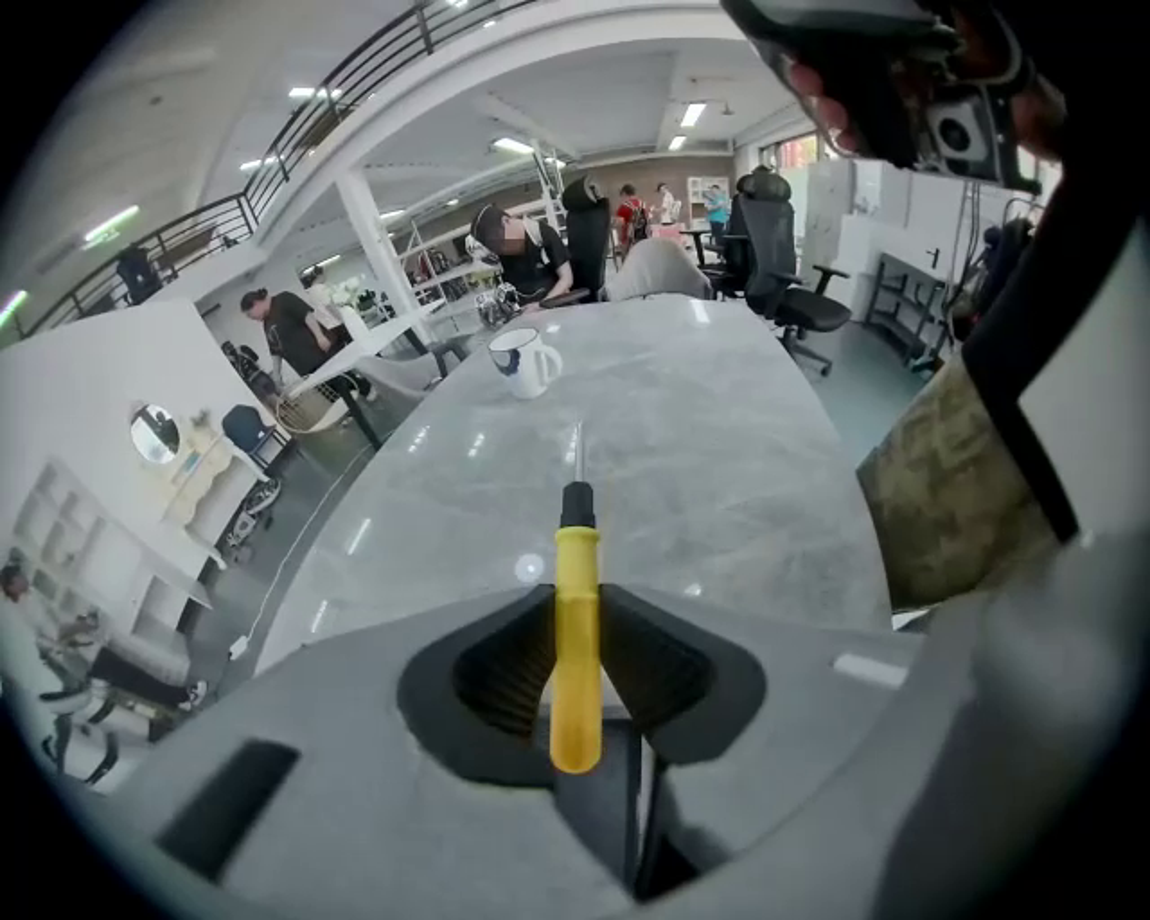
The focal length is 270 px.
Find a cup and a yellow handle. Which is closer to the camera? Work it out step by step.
Cup: pixel (529, 365), depth ~ 37.8 cm
Yellow handle: pixel (577, 705), depth ~ 7.9 cm
Comparison: 7.9 < 37.8
Closer to the camera: yellow handle
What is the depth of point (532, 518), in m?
0.277
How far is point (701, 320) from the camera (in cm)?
51.8
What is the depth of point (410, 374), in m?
0.940
